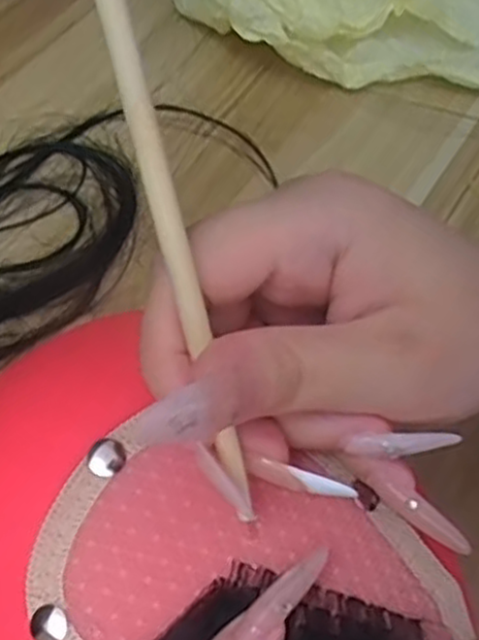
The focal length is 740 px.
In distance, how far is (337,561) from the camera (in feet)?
0.592

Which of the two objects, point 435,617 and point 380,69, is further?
point 380,69

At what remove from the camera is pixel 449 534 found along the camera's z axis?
18.4cm

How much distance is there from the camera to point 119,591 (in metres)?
0.170

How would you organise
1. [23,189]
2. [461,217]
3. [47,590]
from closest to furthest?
[47,590], [23,189], [461,217]

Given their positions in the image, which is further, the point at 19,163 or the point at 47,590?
the point at 19,163

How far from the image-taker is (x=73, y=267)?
35.6cm

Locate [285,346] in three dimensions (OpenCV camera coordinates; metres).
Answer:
(0.010, 0.006, 0.161)

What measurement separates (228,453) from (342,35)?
329mm

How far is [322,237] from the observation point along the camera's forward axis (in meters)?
0.169

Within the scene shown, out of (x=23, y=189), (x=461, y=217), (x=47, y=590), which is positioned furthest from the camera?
(x=461, y=217)

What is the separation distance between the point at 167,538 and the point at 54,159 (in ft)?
0.882

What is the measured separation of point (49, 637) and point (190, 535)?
0.135ft

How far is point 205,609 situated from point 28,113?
0.319m

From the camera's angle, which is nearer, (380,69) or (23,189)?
(23,189)

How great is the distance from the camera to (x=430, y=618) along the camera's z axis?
18.8 cm

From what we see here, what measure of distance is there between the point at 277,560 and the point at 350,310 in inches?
2.44

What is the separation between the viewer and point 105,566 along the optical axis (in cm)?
17.2

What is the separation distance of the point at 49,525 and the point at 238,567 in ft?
0.153

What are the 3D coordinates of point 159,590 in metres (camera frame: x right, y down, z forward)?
(-0.019, 0.063, 0.170)

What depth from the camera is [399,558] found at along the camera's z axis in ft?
0.621

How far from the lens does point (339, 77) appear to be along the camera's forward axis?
0.431 m

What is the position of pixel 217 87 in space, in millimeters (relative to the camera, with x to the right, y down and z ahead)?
(-13, -133, 431)
